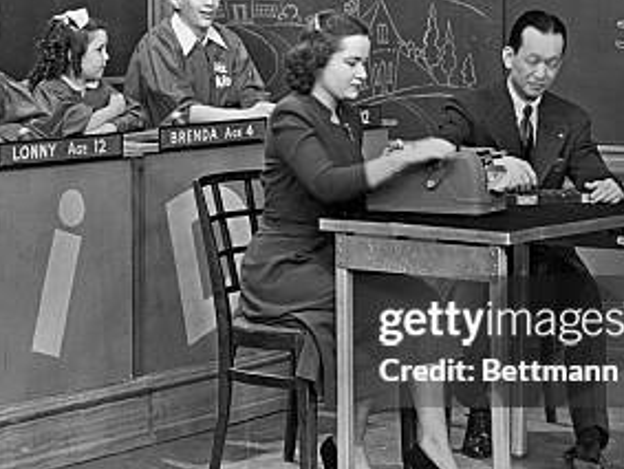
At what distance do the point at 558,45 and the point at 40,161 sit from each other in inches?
59.0

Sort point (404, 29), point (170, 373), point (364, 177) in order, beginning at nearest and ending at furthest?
1. point (364, 177)
2. point (170, 373)
3. point (404, 29)

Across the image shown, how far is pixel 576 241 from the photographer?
635cm

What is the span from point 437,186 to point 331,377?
613mm

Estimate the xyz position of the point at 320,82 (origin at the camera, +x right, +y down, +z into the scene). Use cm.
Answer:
(2, -40, 605)

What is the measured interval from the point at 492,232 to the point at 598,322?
0.90 m

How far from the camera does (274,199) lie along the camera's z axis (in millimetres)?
6152

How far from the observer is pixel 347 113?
242 inches

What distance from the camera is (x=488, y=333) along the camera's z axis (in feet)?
20.3

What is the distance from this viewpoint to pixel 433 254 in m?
5.76

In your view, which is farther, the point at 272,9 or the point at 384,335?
the point at 272,9

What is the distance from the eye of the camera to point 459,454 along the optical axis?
6684mm

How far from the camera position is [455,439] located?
6.85 metres

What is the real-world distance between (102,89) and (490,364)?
198cm

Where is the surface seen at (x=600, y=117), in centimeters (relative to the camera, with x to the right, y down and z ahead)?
(106, -43, 838)

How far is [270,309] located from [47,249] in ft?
2.49

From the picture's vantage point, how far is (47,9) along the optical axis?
25.1ft

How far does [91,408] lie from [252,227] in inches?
28.1

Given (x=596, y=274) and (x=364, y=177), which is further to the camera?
(x=596, y=274)

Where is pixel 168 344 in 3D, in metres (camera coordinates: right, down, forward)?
(-0.44, 0.34, 6.97)

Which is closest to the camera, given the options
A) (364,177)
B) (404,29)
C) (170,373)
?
(364,177)

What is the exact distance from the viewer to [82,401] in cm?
661
